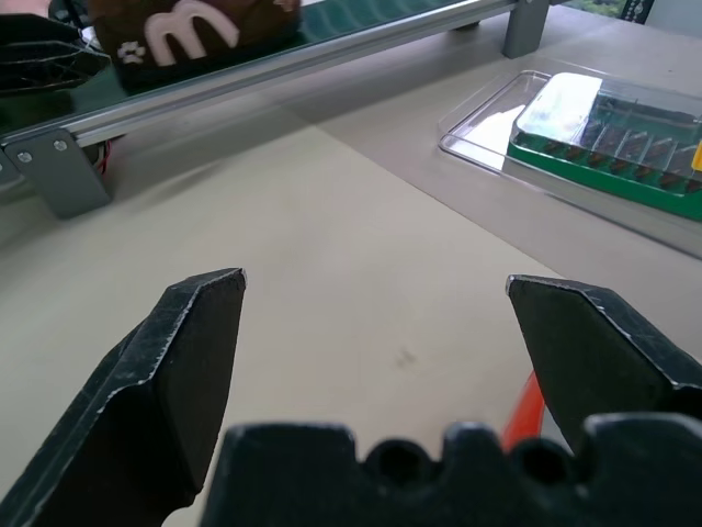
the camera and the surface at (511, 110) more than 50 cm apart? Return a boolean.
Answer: False
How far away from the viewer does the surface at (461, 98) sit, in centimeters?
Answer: It's about 40.7 cm away.
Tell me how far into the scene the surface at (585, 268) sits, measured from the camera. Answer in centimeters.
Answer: Maybe 26.0 cm.
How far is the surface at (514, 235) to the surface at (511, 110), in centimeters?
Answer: Just about 15.5 cm.
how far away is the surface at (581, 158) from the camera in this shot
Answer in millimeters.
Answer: Roughly 302 mm.
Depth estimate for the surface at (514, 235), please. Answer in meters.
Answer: I'd estimate 0.284 m.
